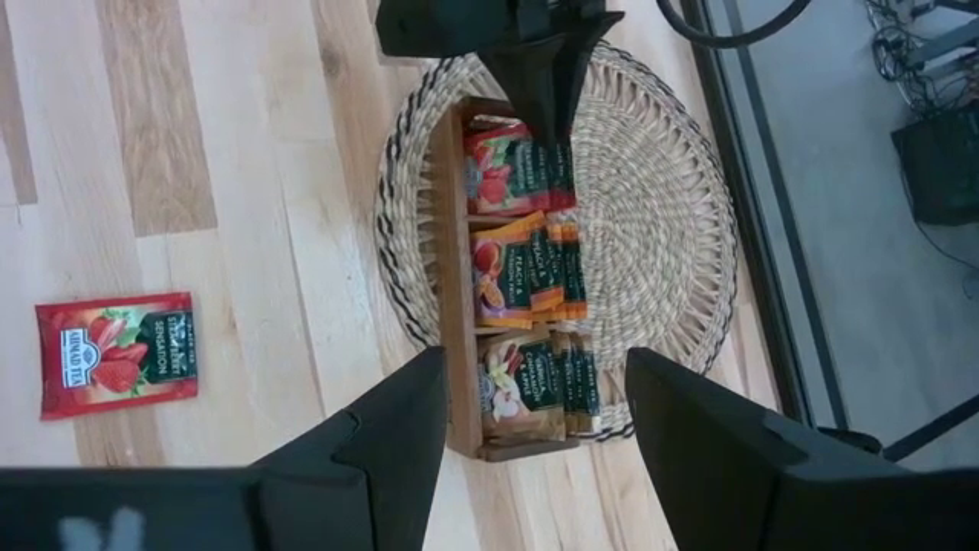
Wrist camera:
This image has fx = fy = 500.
tool tip to the red tea sachet at (117, 342), distance please 293 millimetres
